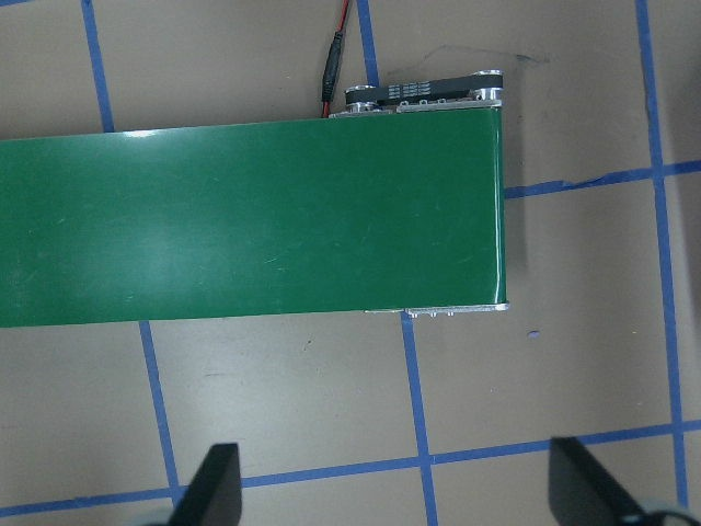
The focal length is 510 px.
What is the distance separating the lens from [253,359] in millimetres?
483

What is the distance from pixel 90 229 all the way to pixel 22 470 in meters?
0.279

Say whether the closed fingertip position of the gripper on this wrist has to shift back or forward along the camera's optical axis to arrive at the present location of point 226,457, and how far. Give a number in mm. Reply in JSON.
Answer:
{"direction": "back", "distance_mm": 26}

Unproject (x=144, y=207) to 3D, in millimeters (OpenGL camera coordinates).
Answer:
(-171, 42, -406)

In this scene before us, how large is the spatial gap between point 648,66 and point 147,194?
444mm

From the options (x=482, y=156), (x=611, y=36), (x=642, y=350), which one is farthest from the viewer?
(x=642, y=350)

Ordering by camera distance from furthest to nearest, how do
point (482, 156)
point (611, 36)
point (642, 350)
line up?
point (642, 350)
point (611, 36)
point (482, 156)

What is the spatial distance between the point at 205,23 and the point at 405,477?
0.462m

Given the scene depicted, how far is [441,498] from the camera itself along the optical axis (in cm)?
49.3

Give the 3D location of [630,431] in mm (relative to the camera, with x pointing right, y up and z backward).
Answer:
(261, -164, -481)

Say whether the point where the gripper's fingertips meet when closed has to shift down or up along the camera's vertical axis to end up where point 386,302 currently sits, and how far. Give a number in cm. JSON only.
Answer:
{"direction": "up", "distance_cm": 2.5}

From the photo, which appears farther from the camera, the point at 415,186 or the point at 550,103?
the point at 550,103

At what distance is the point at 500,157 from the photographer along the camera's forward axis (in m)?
0.392

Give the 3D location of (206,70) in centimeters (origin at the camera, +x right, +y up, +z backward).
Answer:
(-13.6, 17.0, -45.6)

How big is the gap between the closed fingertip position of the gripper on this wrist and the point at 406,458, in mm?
358

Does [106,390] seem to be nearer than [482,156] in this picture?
No

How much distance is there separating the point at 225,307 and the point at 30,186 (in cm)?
18.4

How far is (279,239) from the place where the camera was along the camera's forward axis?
406mm

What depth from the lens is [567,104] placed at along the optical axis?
1.477 ft

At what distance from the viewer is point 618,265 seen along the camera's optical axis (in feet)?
1.523

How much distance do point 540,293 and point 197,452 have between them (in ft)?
1.189

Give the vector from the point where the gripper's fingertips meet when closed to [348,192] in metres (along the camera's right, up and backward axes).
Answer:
(-0.017, 0.113, -0.239)

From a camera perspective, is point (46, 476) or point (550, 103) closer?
point (550, 103)

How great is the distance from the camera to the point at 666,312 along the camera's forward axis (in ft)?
1.535

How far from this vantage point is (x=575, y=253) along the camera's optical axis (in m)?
0.464

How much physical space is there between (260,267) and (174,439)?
0.701ft

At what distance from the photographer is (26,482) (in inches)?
19.77
